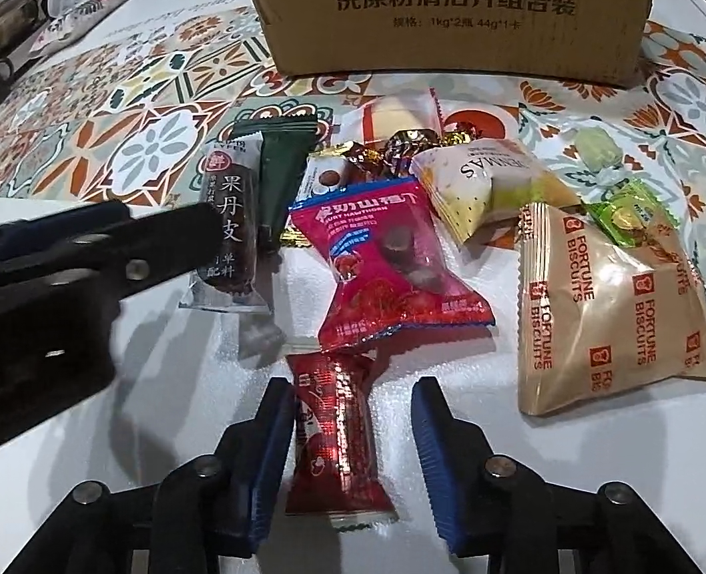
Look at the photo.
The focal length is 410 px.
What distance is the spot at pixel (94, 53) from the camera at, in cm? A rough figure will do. ~43 centimetres
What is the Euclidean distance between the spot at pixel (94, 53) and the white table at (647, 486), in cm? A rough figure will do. ~70 centimetres
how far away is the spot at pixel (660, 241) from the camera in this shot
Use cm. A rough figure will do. ~11 centimetres
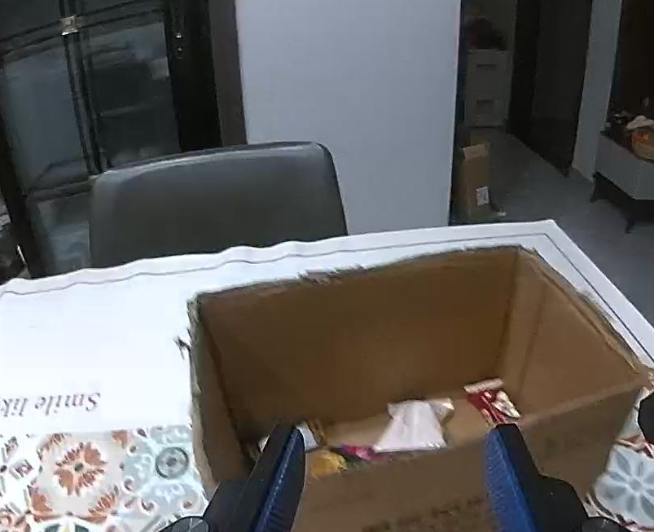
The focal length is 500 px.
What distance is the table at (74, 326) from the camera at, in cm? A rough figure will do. ~54 centimetres
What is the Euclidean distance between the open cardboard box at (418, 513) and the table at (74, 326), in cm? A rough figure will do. ~47 centimetres
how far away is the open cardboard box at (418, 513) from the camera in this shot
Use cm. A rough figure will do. ~23 centimetres
